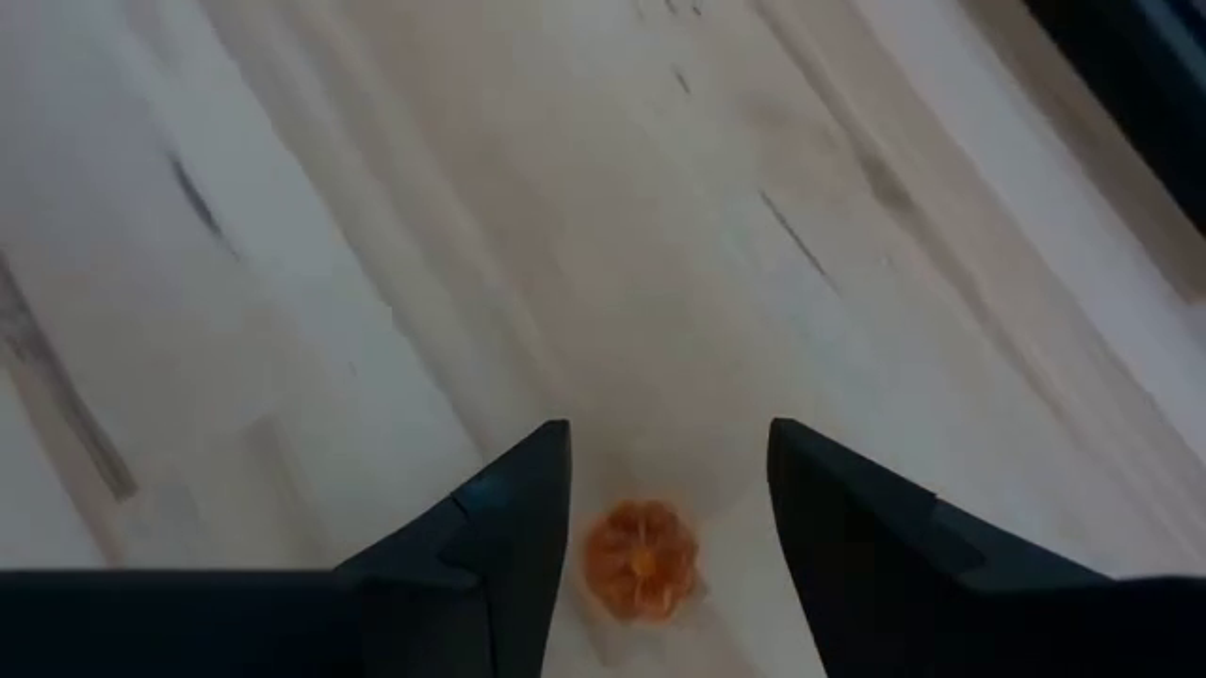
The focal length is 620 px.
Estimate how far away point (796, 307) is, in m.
0.14
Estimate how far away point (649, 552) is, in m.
0.12
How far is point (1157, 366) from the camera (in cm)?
14.7
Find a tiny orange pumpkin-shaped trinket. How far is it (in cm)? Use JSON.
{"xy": [643, 547], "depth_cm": 12.6}
